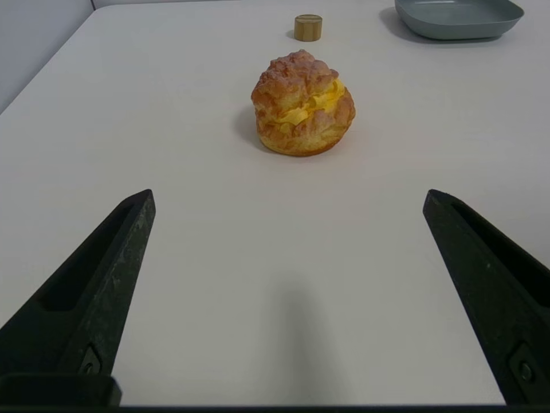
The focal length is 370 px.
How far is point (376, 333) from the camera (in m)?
0.178
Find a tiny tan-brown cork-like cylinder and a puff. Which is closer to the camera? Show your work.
Tiny tan-brown cork-like cylinder: at (308, 22), depth ≈ 41.4 cm
Puff: at (301, 95), depth ≈ 25.5 cm
Depths: 25.5 < 41.4
Answer: puff
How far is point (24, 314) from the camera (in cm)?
7.3
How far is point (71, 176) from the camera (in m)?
0.271
